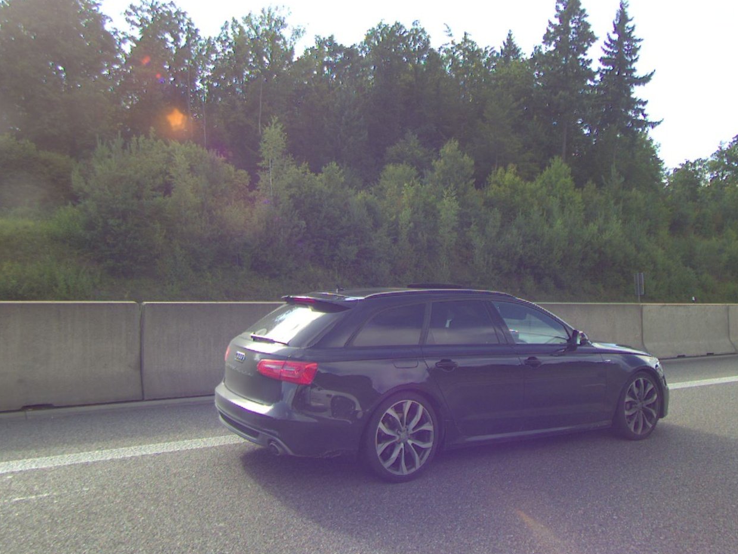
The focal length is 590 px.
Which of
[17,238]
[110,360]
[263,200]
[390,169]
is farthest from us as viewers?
[390,169]

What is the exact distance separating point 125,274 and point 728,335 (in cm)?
2416

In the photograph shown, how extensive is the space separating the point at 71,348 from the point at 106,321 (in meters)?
0.49

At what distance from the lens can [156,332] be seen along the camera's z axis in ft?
24.1

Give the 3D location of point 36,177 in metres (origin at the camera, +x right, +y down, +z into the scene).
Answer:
(-19.93, -5.73, 34.21)

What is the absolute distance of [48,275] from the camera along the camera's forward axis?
25.6m

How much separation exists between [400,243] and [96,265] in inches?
716

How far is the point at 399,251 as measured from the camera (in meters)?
37.6

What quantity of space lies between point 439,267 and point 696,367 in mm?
26184

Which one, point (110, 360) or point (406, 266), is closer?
point (110, 360)

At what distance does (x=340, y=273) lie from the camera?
34577mm

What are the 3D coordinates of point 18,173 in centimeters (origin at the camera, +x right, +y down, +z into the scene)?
(-2054, -582, 3346)

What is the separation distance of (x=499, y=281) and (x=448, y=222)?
5966 mm

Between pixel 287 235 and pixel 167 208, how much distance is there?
664cm

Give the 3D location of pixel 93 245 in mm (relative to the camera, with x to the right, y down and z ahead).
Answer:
(-13287, -1487, 27646)

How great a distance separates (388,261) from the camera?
36.9 meters

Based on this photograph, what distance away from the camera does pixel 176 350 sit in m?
7.42

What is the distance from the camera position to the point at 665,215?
66873 millimetres

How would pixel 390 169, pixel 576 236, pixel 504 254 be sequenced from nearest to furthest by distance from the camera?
1. pixel 504 254
2. pixel 576 236
3. pixel 390 169

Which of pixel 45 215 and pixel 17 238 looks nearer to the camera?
pixel 17 238

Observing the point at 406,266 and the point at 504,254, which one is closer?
the point at 406,266

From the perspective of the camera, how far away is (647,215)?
61.7 metres

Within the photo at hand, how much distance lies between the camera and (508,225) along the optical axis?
141 ft
